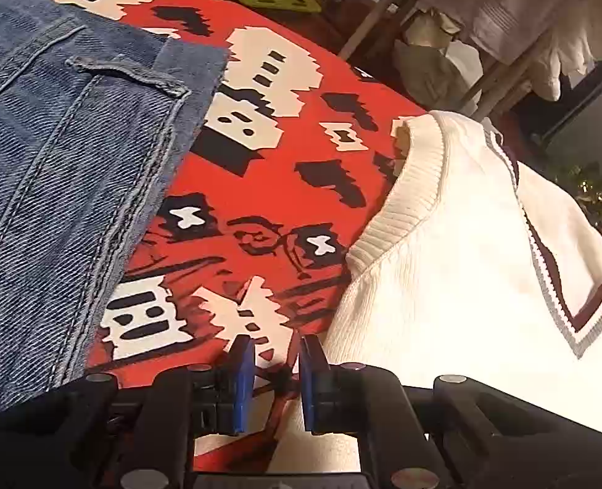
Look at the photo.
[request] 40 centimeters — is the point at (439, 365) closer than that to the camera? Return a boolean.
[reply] true
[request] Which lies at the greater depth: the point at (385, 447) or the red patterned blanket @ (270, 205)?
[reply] red patterned blanket @ (270, 205)
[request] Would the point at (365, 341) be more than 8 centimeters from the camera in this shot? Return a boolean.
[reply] true
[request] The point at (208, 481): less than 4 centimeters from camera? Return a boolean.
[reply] false
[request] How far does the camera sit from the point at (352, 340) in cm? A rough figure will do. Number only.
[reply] 19
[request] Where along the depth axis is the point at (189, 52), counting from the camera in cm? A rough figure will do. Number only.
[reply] 21
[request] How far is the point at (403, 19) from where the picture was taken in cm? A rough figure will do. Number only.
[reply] 145
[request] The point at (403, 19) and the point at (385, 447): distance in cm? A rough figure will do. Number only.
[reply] 165
